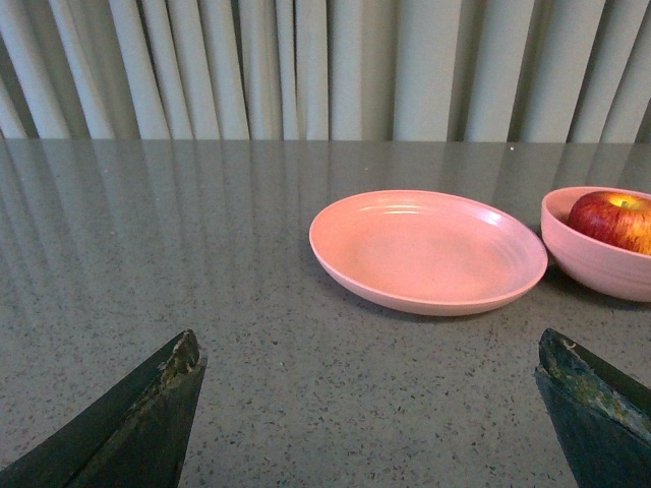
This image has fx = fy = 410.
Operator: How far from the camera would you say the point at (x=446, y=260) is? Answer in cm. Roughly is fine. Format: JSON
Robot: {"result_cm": 35}
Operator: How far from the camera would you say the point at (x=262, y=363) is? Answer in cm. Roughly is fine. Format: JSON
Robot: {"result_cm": 25}
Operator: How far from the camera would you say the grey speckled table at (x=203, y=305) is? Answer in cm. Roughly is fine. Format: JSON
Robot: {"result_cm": 30}
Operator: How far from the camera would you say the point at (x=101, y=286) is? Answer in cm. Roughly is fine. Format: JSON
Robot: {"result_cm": 33}
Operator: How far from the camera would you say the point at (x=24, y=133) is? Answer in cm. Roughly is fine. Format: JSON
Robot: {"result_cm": 72}
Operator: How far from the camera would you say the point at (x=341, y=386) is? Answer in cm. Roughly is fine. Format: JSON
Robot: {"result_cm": 24}
